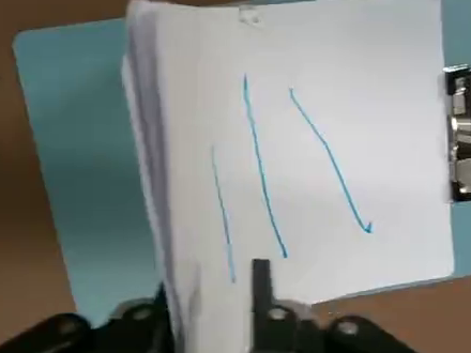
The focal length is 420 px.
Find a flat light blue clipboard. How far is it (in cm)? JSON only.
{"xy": [76, 132], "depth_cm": 27.4}
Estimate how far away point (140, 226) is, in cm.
29.0
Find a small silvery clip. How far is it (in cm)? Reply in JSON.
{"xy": [466, 134], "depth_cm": 29.8}
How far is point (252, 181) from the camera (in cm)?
28.5
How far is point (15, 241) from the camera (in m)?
0.284
